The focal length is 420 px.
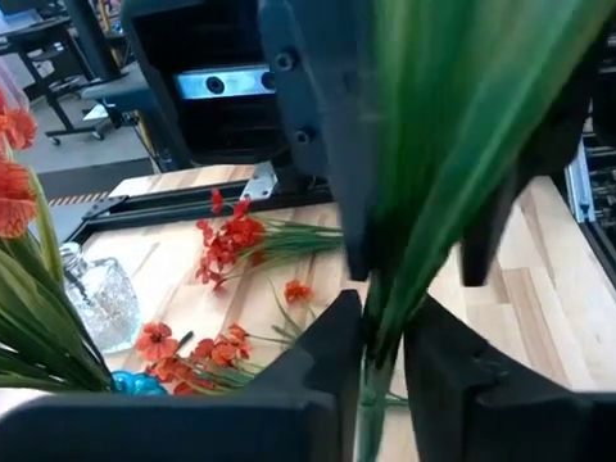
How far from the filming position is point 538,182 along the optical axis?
0.536 metres

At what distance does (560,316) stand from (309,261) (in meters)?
0.284

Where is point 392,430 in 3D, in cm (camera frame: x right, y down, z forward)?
(6.8, 16.1, 32.8)

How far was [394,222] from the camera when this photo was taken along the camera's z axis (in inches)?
3.54

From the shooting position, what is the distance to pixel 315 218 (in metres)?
0.597

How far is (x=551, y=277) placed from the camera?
40.6 centimetres

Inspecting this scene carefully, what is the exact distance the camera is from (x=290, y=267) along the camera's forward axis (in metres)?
0.527

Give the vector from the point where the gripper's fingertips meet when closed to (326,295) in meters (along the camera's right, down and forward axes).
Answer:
(0.003, 0.053, 0.363)

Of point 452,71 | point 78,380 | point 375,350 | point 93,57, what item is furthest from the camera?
point 93,57

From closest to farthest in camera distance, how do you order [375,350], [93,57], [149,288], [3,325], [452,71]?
[452,71] → [375,350] → [3,325] → [149,288] → [93,57]

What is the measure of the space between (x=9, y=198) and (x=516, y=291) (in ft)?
1.348

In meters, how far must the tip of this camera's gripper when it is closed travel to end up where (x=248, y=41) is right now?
0.098

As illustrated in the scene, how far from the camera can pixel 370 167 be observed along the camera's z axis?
8.7 centimetres

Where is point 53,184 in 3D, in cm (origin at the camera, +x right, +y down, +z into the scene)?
(-208.4, -38.4, 355.8)

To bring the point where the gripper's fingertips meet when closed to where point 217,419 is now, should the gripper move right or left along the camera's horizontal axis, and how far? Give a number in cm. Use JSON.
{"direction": "left", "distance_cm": 2.6}

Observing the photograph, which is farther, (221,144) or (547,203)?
(547,203)

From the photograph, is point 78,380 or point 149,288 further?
point 149,288

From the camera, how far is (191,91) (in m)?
0.150

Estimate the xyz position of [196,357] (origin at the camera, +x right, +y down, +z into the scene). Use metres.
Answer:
(-0.104, 0.119, 0.398)

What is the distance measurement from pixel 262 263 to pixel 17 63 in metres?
4.440

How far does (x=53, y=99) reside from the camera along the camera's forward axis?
4.078 m

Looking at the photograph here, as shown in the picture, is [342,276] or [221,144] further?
[342,276]

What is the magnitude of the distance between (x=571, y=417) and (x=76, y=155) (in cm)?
453.0

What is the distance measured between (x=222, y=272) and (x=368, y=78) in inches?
18.49

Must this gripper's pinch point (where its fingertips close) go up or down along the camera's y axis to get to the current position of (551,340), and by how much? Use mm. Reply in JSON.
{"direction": "down", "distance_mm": 77}

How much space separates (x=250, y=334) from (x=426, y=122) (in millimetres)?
407

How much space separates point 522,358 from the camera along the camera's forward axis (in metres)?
0.345
